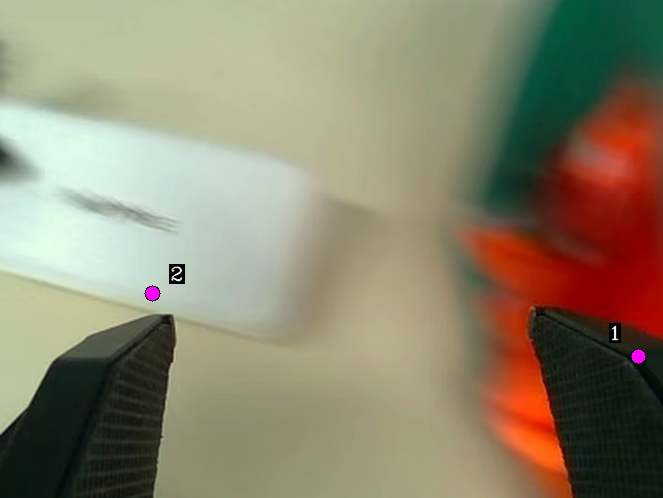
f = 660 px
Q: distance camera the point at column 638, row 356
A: 7.6 cm
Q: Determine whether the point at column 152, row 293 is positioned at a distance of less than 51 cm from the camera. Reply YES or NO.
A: YES
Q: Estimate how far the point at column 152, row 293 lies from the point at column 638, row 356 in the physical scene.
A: 24.4 cm
